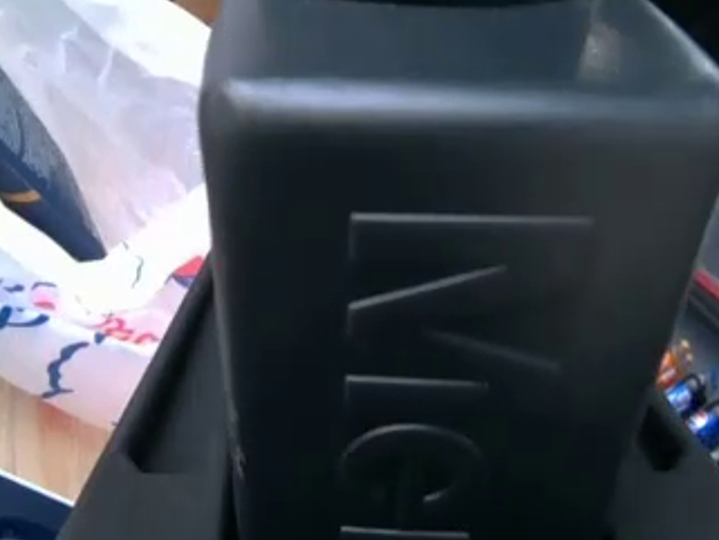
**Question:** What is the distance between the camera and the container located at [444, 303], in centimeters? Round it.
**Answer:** 6

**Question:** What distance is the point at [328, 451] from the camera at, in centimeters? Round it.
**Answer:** 7

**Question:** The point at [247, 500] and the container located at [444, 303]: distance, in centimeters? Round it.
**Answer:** 3

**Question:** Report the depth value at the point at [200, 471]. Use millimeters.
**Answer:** 79

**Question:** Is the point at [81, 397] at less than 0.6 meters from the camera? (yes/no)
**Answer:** yes

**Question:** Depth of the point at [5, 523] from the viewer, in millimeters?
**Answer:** 142

